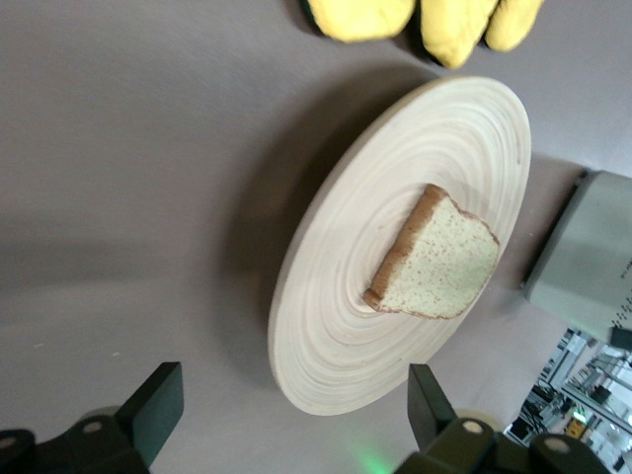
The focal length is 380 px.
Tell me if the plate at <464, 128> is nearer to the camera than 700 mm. yes
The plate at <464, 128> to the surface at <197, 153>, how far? The straight-line distance between the plate at <464, 128> and the surface at <197, 153> is 206 mm.
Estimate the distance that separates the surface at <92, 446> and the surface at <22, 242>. Taking depth into account, the surface at <92, 446> and the surface at <22, 242> are 114 mm apart.
